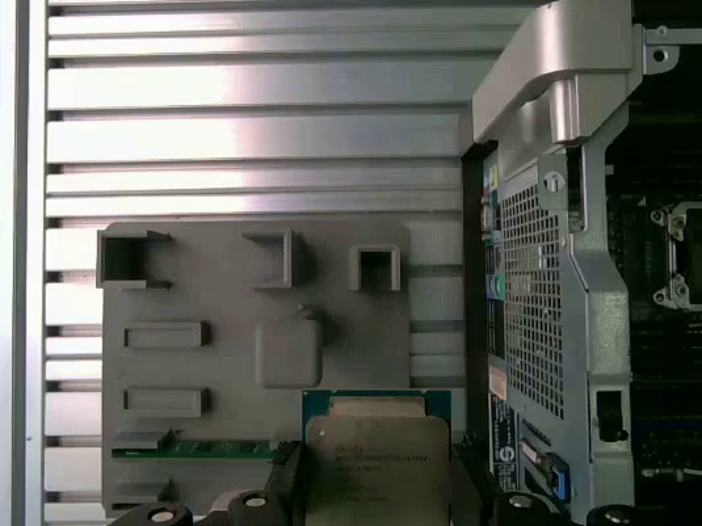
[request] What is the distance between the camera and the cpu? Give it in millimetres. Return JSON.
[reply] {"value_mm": 152}
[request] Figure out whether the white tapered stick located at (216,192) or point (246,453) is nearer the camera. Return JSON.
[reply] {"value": null}
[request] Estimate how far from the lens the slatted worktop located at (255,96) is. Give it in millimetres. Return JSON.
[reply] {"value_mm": 379}
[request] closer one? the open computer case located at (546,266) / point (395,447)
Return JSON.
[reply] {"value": "point (395,447)"}
